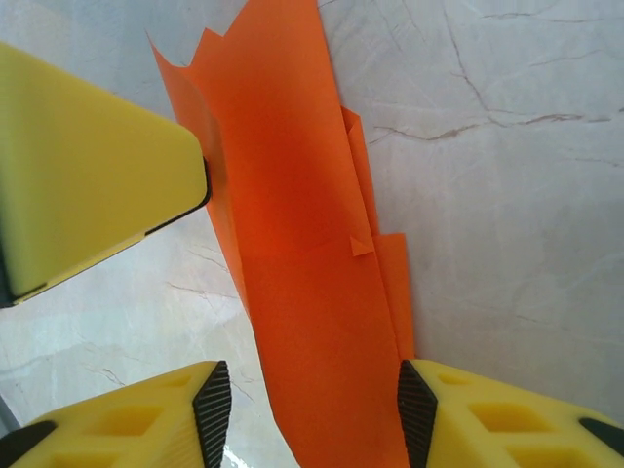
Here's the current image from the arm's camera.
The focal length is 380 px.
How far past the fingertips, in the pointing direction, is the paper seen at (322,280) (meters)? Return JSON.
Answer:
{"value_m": 0.036}
